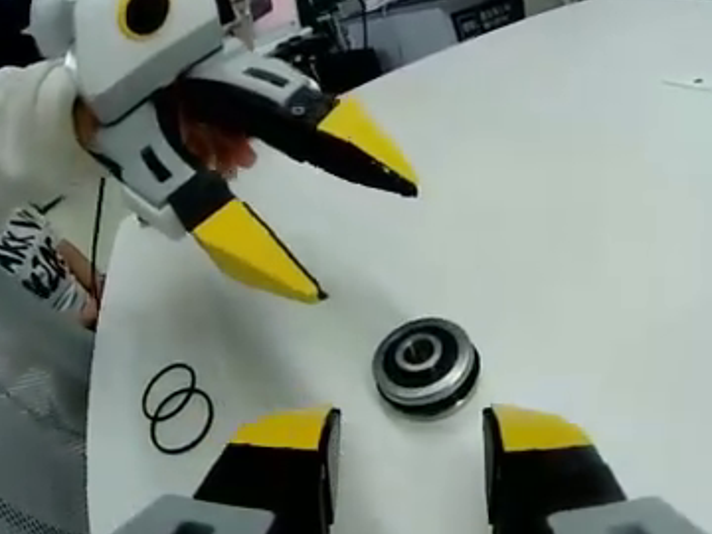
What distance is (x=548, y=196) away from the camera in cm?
23.7

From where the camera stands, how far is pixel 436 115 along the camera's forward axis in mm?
408

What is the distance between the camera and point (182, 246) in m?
0.390

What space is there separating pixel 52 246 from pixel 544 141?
1125 mm

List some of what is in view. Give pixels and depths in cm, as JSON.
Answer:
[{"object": "wheel", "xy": [428, 366], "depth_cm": 15.4}]

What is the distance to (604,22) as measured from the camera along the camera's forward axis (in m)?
0.519

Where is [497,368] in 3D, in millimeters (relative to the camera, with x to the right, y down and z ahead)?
(58, 44, 164)

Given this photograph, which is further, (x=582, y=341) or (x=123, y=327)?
(x=123, y=327)

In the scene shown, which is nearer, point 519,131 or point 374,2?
point 519,131

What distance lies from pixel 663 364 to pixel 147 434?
255 mm

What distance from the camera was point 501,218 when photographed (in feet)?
0.783

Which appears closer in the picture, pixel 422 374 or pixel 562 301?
pixel 422 374

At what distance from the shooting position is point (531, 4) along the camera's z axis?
1.846m

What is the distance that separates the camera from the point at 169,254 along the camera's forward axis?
1.268 feet

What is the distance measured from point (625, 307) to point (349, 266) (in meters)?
0.161

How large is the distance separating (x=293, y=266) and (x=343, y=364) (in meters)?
0.079

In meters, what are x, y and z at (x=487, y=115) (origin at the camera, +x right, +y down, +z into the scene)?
(0.124, -0.143, 0.365)

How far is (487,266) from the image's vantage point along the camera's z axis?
0.213 m
